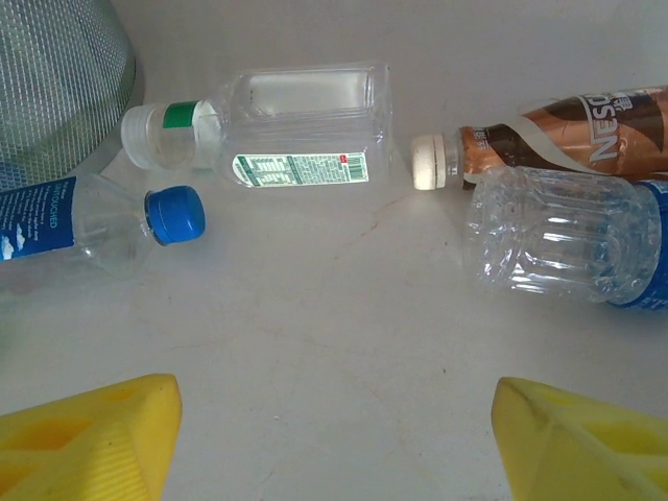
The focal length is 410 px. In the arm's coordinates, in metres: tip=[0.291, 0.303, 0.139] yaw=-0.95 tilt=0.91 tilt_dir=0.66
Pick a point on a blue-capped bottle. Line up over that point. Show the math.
Blue-capped bottle: pixel (93, 223)
Where the gripper would land: (348, 422)
Gap right in the image ≈ -0.126 m
Gap up in the image ≈ 0.088 m
Image right, in the arm's axes = (cos(yaw), sin(yaw)) = (cos(-0.95), sin(-0.95)) = (0.582, -0.813)
Image up, in the arm's axes = (-sin(yaw), cos(yaw)) = (0.813, 0.582)
Move = gap right · image right + gap up · image up = -0.126 · (0.582, -0.813) + 0.088 · (0.813, 0.582) = (-0.002, 0.154) m
New position = tip + move = (0.291, 0.303) + (-0.002, 0.154) = (0.289, 0.457) m
Distance to move = √((-0.002)² + 0.154²) = 0.154 m
Already lined up (within 0.02 m)? 0.154 ≥ 0.02, so no
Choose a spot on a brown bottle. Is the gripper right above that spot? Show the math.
Brown bottle: pixel (554, 136)
Where the gripper would land: (348, 422)
Gap right in the image ≈ 0.109 m
Gap up in the image ≈ 0.136 m
Image right, in the arm's axes = (cos(yaw), sin(yaw)) = (cos(-0.95), sin(-0.95)) = (0.582, -0.813)
Image up, in the arm's axes = (-sin(yaw), cos(yaw)) = (0.813, 0.582)
Move = gap right · image right + gap up · image up = 0.109 · (0.582, -0.813) + 0.136 · (0.813, 0.582) = (0.174, -0.009) m
New position = tip + move = (0.291, 0.303) + (0.174, -0.009) = (0.465, 0.294) m
Distance to move = √(0.174² + (-0.009)²) = 0.174 m
Lined up (within 0.02 m)? 0.174 ≥ 0.02, so no
